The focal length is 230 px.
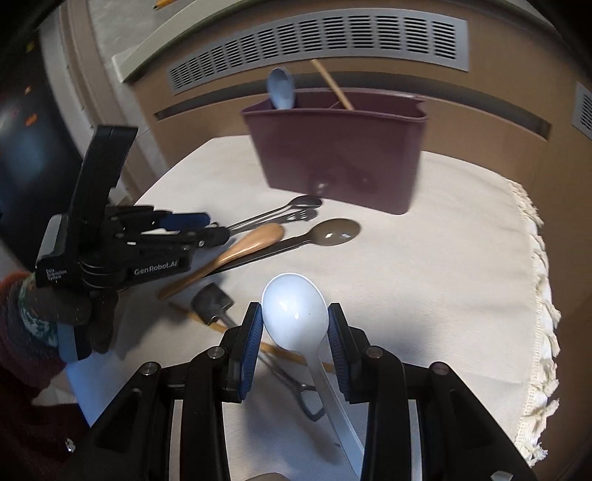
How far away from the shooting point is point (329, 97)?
0.706ft

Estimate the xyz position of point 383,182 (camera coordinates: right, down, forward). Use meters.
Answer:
(0.081, -0.063, 0.191)

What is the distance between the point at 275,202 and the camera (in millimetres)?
259

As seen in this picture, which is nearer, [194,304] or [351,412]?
[351,412]

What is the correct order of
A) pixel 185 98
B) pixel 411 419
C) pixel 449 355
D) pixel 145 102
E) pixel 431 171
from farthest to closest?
1. pixel 145 102
2. pixel 185 98
3. pixel 431 171
4. pixel 449 355
5. pixel 411 419

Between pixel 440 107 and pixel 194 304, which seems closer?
pixel 194 304

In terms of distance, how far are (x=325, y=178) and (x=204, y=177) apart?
21.7cm

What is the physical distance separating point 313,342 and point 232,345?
54 mm

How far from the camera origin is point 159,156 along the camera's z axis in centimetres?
60.4

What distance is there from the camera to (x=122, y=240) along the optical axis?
0.398 ft

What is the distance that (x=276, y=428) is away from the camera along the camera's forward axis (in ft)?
0.381

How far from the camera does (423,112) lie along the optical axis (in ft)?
0.456

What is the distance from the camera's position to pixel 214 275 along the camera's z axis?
20.7 cm

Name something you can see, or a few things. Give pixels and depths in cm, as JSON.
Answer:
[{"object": "white plastic spoon", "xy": [294, 315], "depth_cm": 12.5}, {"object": "blue spoon", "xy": [281, 93], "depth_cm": 22.9}, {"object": "wooden stick", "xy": [333, 85], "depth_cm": 19.8}, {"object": "cream cloth", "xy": [444, 266], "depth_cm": 16.5}, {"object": "plum-coloured caddy", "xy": [340, 155], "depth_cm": 19.3}]

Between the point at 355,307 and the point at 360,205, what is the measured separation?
0.372ft

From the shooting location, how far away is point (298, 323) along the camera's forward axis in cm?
12.3

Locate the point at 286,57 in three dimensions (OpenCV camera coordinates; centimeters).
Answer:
(-1.3, -30.0, 26.0)
